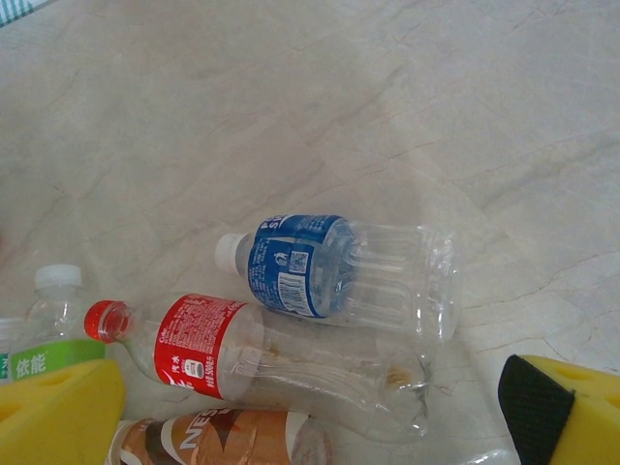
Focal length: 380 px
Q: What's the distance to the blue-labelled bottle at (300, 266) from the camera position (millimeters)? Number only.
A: 215
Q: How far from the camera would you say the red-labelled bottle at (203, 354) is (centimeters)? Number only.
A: 22.3
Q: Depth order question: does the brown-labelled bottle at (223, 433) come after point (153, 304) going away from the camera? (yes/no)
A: No.
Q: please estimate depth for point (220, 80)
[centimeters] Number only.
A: 35.0
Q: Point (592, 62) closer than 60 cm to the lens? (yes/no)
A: Yes.
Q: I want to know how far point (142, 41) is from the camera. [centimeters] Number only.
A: 39.6
